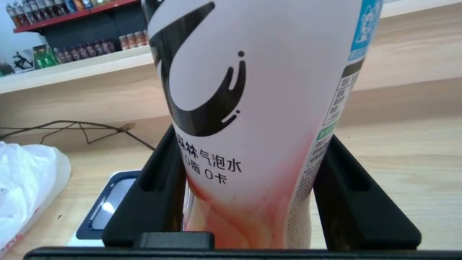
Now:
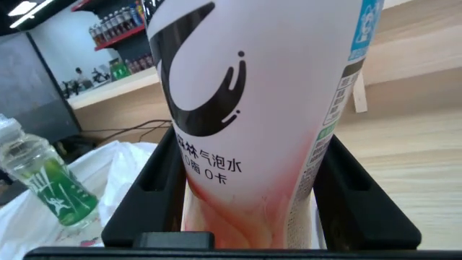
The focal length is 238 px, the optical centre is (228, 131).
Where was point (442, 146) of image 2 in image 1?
hidden
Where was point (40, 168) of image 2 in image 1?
out of view
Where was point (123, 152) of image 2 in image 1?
[9, 154]
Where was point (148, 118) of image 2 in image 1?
[55, 118]
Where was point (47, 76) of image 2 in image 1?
out of view
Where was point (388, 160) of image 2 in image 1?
hidden
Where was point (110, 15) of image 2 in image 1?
out of view
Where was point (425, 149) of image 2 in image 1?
hidden
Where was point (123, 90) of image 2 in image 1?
[20, 86]
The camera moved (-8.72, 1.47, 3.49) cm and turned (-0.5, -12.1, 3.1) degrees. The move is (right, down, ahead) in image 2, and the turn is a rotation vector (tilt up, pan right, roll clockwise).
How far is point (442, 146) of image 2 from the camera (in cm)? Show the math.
Match in image 1: hidden, so can't triangulate
Depth by eye ≈ 28.7 cm
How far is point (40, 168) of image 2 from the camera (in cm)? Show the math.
Match in image 1: out of view, so can't triangulate
Depth by eye ≈ 37.5 cm
